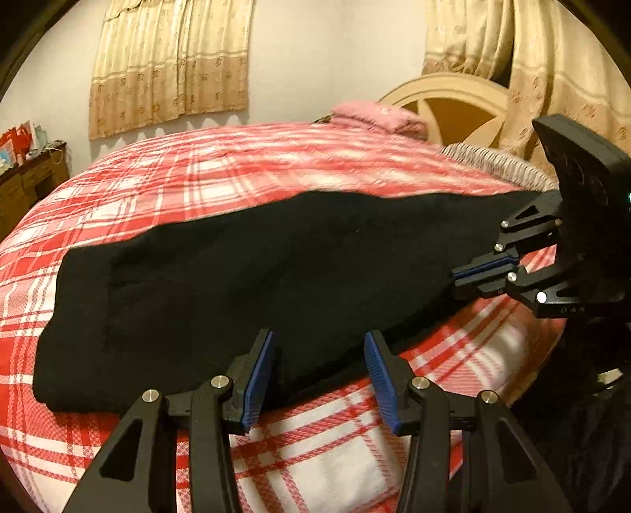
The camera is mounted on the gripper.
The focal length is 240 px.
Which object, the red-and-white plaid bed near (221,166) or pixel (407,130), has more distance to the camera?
pixel (407,130)
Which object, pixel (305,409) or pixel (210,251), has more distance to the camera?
pixel (210,251)
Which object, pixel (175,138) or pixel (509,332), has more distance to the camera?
pixel (175,138)
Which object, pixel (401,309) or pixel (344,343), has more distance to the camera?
pixel (401,309)
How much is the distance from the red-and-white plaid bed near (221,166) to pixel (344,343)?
around 39.5 centimetres
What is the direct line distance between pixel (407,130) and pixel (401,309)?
around 143.4 centimetres
